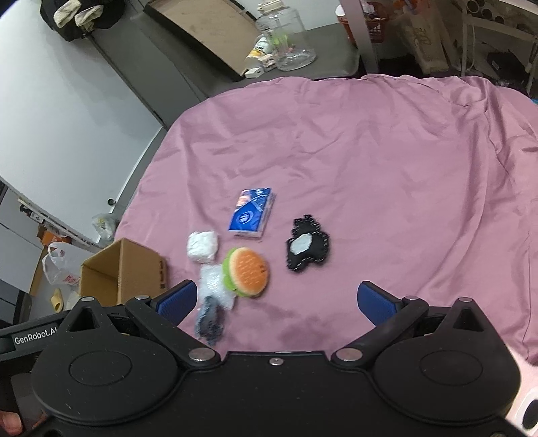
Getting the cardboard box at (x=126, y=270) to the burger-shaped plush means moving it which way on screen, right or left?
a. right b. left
a
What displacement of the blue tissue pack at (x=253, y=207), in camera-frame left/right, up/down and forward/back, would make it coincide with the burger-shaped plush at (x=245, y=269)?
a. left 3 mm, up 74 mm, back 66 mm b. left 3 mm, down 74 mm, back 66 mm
b
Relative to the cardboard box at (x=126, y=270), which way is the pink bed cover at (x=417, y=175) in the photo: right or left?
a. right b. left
a
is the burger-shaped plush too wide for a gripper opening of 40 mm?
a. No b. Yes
b
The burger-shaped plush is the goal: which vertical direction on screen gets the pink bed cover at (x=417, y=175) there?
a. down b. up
a
